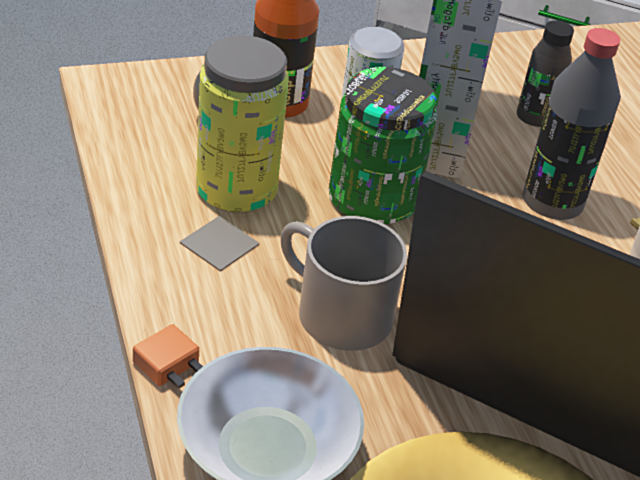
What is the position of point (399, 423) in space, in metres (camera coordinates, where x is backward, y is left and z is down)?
(-0.925, -0.064, 0.147)

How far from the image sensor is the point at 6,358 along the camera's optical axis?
6.695 ft

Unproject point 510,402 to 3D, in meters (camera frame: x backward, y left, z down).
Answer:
(-0.928, -0.153, 0.130)

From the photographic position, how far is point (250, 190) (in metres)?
1.073

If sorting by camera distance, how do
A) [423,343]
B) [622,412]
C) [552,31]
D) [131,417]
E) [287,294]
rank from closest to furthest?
[622,412] < [423,343] < [287,294] < [552,31] < [131,417]

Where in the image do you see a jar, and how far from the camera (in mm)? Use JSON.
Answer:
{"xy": [241, 123], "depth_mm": 1019}

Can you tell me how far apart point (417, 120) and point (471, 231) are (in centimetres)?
22.9

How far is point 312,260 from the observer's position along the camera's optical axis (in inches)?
37.04

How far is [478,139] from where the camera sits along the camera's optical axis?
1.222 metres

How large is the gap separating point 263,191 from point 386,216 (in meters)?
0.118

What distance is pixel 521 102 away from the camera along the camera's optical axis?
1248 mm

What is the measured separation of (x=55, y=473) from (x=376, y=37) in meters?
1.075

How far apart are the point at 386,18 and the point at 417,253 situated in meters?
1.657

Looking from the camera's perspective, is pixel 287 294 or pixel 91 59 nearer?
pixel 287 294

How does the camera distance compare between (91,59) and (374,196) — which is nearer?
(374,196)

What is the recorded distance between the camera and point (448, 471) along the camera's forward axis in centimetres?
88.2

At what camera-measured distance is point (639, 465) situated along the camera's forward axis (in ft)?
2.945

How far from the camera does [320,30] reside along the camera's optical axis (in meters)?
2.950
